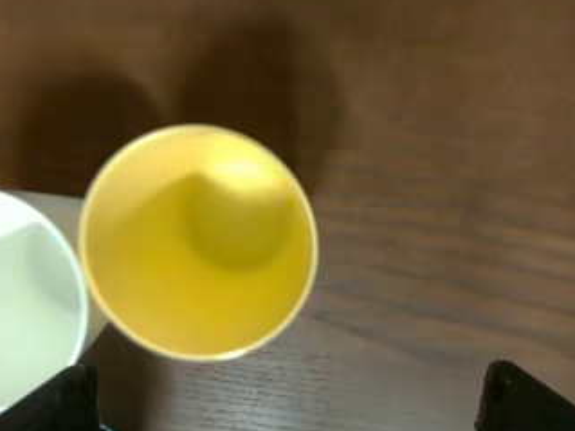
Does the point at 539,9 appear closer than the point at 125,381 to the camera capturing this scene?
Yes

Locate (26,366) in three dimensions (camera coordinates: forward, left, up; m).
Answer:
(0.221, 0.099, -0.057)

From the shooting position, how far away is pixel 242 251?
270 mm

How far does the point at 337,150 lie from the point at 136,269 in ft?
0.346

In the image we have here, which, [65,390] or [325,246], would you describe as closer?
[65,390]

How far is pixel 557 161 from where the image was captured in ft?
0.850

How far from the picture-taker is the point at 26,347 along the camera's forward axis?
0.769 ft

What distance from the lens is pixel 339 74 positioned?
0.860ft

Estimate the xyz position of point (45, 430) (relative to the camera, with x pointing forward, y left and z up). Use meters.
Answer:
(0.076, 0.031, -0.028)

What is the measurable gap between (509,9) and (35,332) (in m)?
0.248

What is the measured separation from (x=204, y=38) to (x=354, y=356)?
162 millimetres

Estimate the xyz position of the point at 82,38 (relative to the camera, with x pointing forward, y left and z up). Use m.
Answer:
(0.269, 0.097, 0.083)

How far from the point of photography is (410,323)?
0.271 m

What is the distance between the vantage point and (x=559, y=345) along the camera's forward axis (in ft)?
0.876

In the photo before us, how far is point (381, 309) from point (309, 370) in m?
0.044

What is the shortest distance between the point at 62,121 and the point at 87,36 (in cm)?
4.2

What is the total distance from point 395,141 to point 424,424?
0.131 m

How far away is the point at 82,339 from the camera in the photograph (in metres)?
0.197

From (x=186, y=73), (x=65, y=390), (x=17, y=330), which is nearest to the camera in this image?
(x=65, y=390)

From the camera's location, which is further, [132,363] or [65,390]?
[132,363]

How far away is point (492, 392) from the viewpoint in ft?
0.299

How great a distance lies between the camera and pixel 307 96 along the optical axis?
0.867 feet

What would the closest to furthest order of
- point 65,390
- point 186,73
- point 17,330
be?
point 65,390
point 17,330
point 186,73
